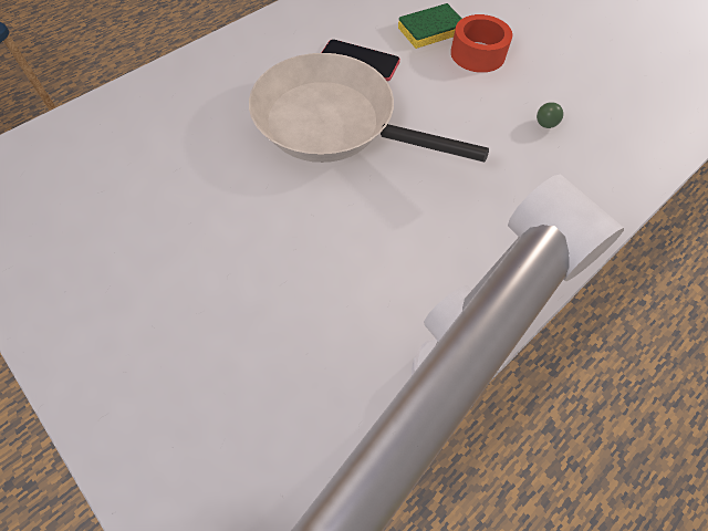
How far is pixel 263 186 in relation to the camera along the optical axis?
77.9cm

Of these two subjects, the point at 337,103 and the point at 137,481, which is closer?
the point at 137,481

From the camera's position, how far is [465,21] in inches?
36.45

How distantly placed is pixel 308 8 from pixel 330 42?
0.429ft

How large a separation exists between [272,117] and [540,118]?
45.7 cm

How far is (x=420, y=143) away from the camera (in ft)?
2.517

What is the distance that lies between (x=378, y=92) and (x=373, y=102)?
0.020 m

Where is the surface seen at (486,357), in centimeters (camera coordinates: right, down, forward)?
(9.6, 6.7, 35.8)

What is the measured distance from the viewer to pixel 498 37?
93.8cm

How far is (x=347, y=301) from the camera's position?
681mm

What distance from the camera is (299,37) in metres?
0.968

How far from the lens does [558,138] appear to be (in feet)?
2.771

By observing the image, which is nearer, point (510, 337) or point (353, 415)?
point (510, 337)

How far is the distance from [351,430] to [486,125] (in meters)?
0.565

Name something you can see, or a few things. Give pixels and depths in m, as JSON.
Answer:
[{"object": "sponge", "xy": [429, 25], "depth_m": 0.955}, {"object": "pan", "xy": [334, 110], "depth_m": 0.863}, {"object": "ball", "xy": [550, 115], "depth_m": 0.823}]

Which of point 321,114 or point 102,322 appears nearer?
point 102,322

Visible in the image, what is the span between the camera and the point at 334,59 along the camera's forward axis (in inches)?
34.56

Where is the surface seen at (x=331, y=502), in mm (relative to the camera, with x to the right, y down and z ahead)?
(-15, 156, 323)
